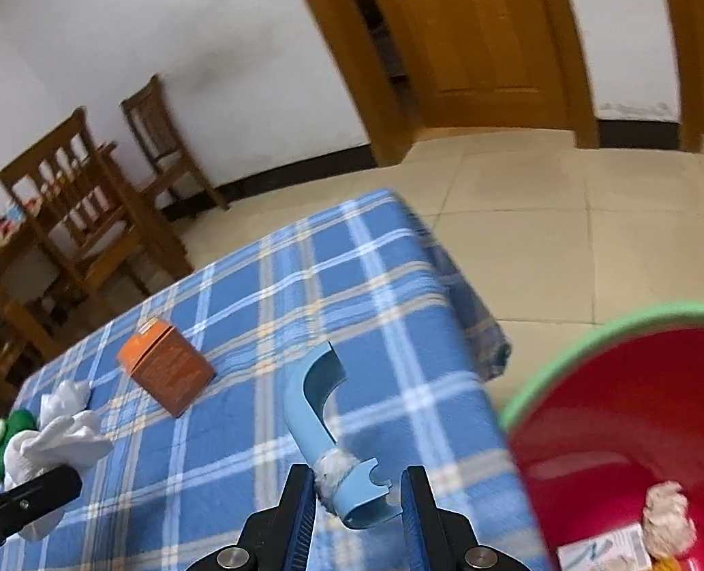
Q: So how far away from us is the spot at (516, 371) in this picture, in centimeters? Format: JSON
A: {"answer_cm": 82.5}
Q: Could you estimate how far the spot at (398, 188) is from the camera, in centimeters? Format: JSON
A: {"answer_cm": 170.1}
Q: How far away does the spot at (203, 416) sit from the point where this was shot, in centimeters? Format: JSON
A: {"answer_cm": 25.0}
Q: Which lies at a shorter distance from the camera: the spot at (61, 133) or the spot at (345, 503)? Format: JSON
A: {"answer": "spot at (345, 503)"}
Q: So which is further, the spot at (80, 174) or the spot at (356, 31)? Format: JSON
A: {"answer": "spot at (356, 31)"}
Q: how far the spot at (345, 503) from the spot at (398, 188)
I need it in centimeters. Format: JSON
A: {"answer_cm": 166.9}
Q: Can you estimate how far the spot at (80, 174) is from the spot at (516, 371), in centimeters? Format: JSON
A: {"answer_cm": 150.8}
